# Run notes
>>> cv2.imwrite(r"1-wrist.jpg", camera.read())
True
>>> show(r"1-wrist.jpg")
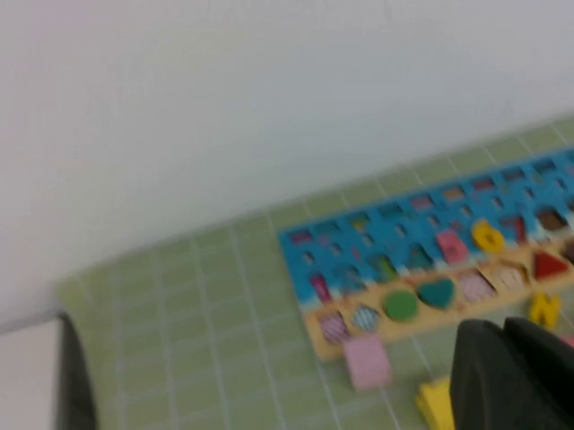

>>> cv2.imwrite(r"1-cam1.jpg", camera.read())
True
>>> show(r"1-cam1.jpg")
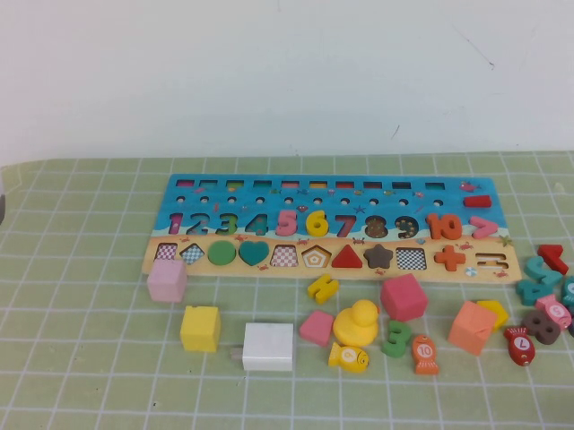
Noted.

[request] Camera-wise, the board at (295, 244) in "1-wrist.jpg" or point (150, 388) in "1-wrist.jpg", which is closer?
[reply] point (150, 388) in "1-wrist.jpg"
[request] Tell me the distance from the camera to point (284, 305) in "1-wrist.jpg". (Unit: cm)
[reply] 59.0
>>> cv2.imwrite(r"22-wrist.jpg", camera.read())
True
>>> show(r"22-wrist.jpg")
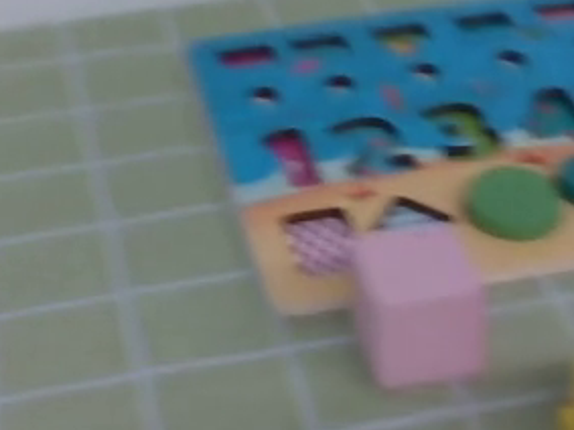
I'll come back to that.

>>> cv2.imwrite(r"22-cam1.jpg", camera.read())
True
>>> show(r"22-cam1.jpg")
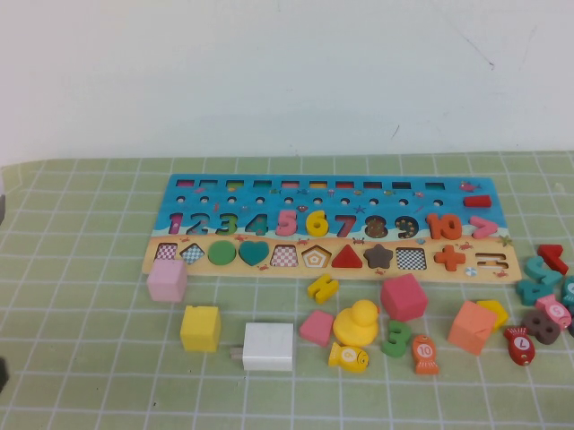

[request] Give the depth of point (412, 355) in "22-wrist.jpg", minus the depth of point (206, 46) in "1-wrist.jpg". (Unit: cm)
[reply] -14.1
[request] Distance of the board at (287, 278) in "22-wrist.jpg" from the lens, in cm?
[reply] 43.9
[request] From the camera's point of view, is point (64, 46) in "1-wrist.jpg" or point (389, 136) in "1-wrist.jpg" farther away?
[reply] point (389, 136) in "1-wrist.jpg"
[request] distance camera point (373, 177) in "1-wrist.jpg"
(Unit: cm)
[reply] 70.4
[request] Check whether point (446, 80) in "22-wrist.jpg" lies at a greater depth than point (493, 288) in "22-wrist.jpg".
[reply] Yes
